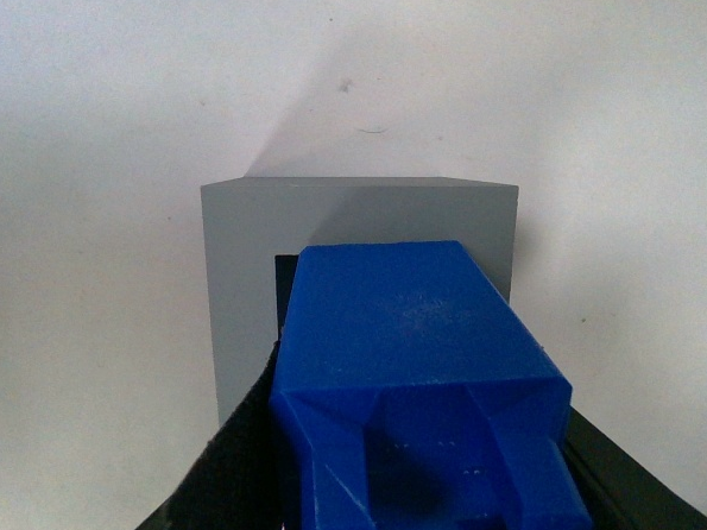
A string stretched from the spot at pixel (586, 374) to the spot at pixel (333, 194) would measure 19 centimetres.
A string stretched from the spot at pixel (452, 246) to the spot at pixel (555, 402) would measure 5 centimetres.
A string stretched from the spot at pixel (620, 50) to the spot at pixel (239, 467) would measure 24 centimetres.
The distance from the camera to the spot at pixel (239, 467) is 7 centimetres.
